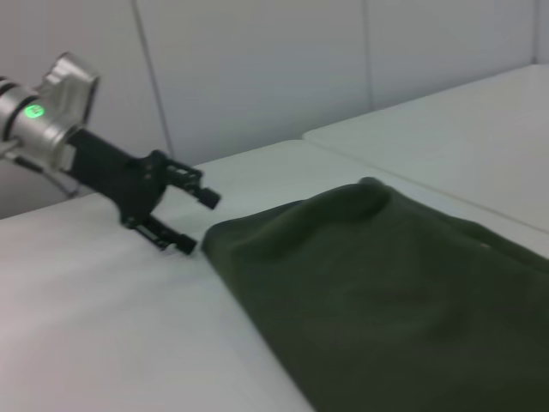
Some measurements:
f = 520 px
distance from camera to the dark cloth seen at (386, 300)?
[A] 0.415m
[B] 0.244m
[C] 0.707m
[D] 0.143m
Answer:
A
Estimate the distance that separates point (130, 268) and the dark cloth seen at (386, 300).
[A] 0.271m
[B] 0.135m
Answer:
A
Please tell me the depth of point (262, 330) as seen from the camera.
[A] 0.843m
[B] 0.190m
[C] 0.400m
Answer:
C
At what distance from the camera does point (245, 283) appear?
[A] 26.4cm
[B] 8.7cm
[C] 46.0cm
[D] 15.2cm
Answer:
C
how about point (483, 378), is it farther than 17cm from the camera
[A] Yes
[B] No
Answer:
A
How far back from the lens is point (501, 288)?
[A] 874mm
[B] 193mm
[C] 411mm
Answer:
C
